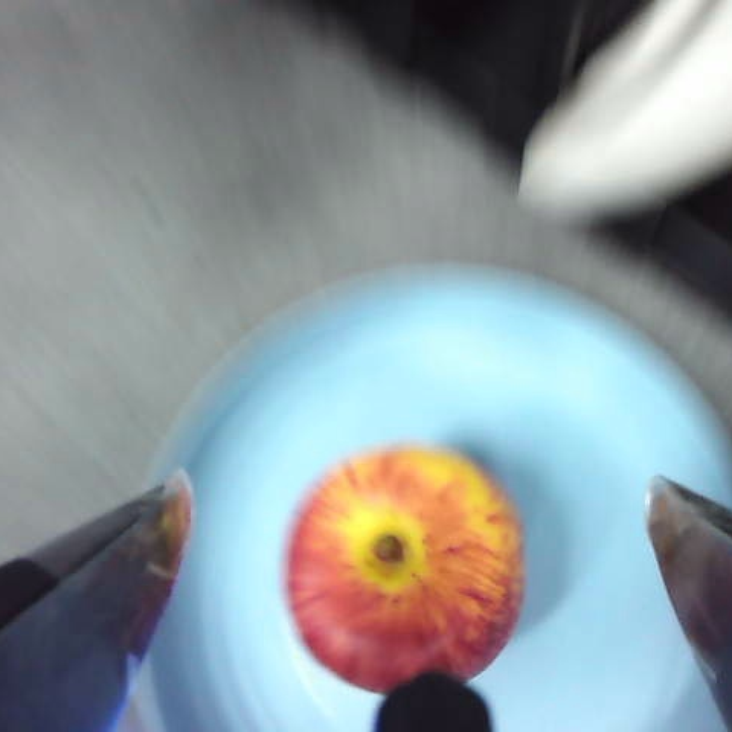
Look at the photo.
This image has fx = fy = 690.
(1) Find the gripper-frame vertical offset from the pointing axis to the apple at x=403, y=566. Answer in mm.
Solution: Move 39mm down.
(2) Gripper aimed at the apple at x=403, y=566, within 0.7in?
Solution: No.
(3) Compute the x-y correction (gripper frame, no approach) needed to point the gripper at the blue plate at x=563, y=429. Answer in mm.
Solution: You'd move 52mm right and 40mm down.
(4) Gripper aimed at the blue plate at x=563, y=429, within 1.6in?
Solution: No.
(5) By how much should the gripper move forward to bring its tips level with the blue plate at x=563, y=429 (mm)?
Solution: That'd be 108mm.
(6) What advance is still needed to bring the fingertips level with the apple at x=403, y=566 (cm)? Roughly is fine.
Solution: 3cm forward.
